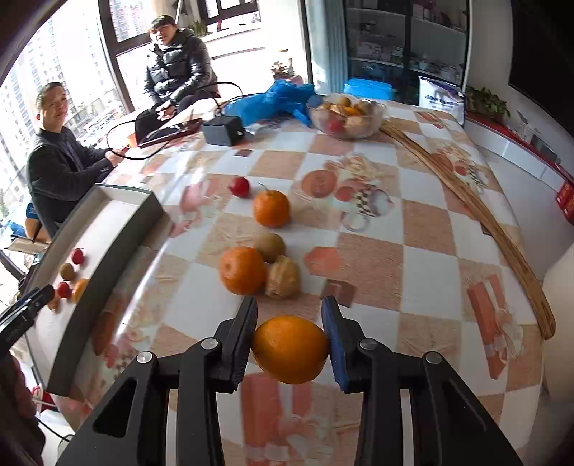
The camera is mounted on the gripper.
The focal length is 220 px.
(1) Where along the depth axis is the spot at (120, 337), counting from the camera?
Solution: 15 centimeters
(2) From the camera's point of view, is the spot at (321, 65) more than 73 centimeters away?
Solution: Yes
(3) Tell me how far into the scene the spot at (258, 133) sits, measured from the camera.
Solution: 34 centimeters
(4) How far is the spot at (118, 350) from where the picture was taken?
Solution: 15 centimeters
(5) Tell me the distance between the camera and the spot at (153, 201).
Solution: 23 centimeters
